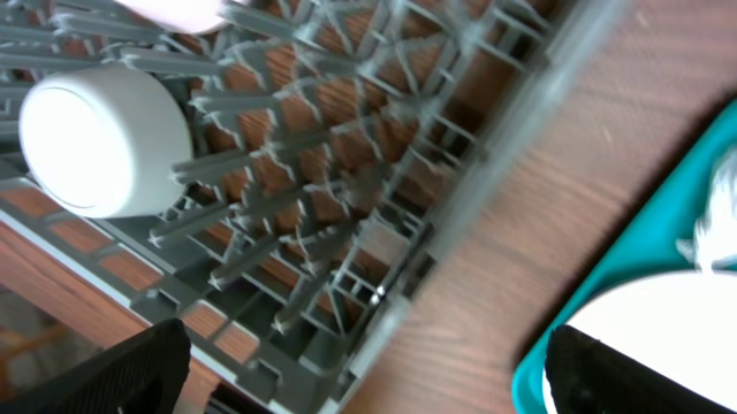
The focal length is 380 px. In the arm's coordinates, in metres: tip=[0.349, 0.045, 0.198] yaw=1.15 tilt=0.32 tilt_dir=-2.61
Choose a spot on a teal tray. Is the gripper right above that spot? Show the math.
Teal tray: at (643, 254)
Going straight down, the gripper lands at: (437, 185)
Error right in the picture ~ 0.144 m
Error up in the picture ~ -0.043 m
Picture right, in the arm's axes = (cos(yaw), sin(yaw)) = (cos(1.15), sin(1.15)) = (0.408, 0.913)
Picture up, in the arm's axes = (-sin(yaw), cos(yaw)) = (-0.913, 0.408)
Move = error right * picture right + error up * picture up = 0.144 * (0.408, 0.913) + (-0.043) * (-0.913, 0.408) = (0.098, 0.114) m
Goal = tip + move = (0.349, 0.045) + (0.098, 0.114) = (0.447, 0.159) m
Length of the move = sqrt(0.098**2 + 0.114**2) = 0.150 m
Lined up (within 0.02 m)? 0.150 >= 0.02, so no
